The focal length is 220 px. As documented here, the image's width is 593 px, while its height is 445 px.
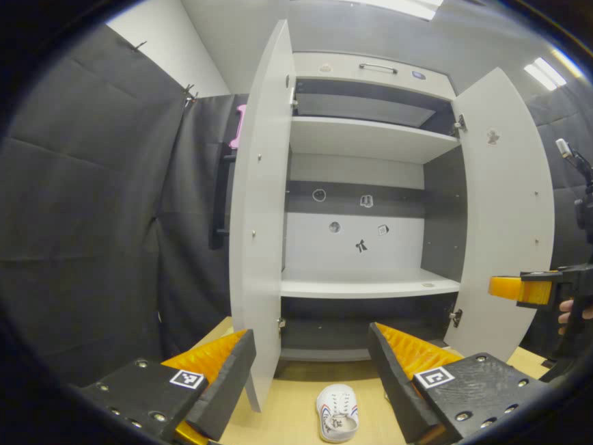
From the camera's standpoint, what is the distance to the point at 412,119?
64.8cm

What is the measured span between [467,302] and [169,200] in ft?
3.909

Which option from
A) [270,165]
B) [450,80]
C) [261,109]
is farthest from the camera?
[450,80]

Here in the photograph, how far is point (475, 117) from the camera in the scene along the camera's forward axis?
0.366m

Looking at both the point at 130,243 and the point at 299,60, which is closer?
the point at 299,60

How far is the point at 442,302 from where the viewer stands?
19.91 inches

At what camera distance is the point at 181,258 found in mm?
880

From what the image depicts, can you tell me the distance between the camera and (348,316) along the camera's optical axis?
0.689 metres

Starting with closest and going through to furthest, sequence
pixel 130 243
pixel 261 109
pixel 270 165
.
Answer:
1. pixel 261 109
2. pixel 270 165
3. pixel 130 243

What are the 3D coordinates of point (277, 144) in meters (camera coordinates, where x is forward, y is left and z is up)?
(0.346, 0.034, 0.149)

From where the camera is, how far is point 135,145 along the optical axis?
0.682 meters

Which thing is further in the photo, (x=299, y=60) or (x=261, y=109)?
(x=299, y=60)

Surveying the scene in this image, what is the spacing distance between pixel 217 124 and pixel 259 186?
88.9 centimetres

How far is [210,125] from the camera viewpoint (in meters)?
0.916

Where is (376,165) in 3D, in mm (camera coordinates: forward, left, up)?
(739, -290, 237)

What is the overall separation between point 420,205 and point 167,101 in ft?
4.192

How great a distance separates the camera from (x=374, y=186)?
29.13 inches

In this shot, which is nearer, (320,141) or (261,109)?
(261,109)

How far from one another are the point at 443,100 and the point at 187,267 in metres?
1.232

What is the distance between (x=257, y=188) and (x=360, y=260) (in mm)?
597

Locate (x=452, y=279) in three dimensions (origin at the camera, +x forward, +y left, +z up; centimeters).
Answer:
(49.3, -44.8, -19.2)

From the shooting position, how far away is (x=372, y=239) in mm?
740

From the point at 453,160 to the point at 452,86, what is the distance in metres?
0.320
